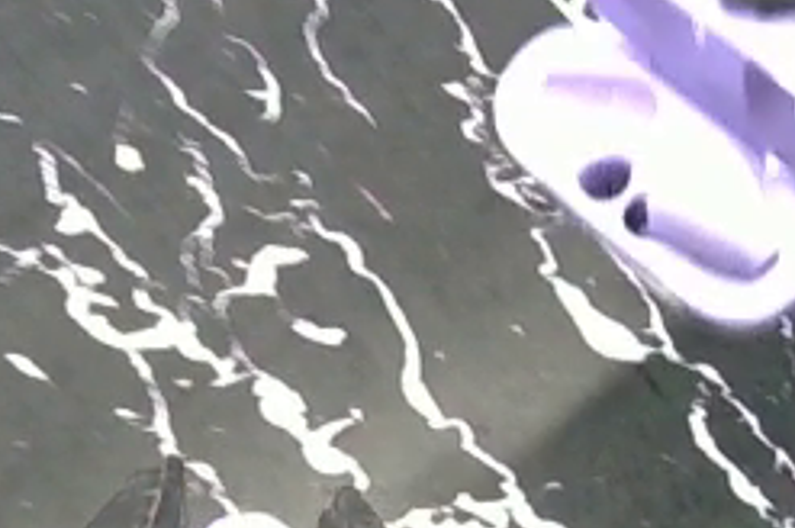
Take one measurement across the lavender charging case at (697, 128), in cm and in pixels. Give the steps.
True span ≈ 3.5 cm
Edge pixels: (614, 258), (771, 14)
Apparent span = √((771 − 614)² + (258 − 14)²) = 290 px
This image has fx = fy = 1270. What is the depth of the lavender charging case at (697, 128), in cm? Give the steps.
Distance from the camera = focal length × true span / apparent span = 1270 × 3.5 / 290 = 15.3 cm
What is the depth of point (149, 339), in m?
0.299
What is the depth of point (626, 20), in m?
0.158
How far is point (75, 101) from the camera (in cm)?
32.6
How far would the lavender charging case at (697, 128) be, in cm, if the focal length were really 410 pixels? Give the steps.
Distance from the camera = focal length × true span / apparent span = 410 × 3.5 / 290 = 4.9 cm
